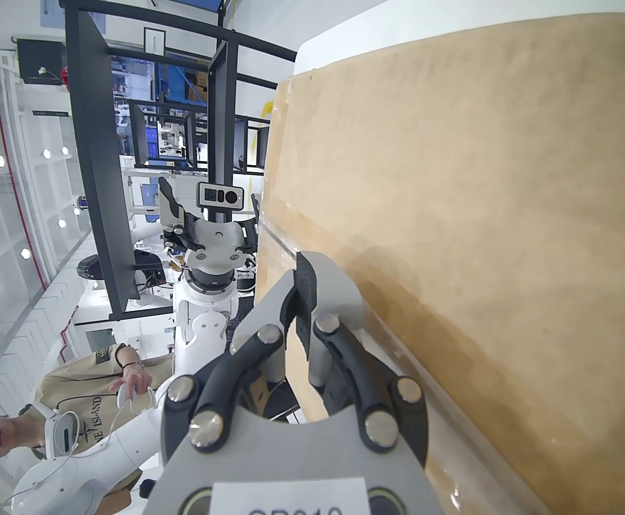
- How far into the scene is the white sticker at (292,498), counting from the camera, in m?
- 0.043 metres.
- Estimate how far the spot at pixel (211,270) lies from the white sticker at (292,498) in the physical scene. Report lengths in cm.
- 28.0 centimetres.
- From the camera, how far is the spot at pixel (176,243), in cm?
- 26.8 centimetres.
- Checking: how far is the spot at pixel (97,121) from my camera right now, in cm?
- 57.5 centimetres.
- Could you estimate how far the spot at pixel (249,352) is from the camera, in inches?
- 3.0 inches.
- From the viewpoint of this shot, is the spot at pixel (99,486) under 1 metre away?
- Yes.
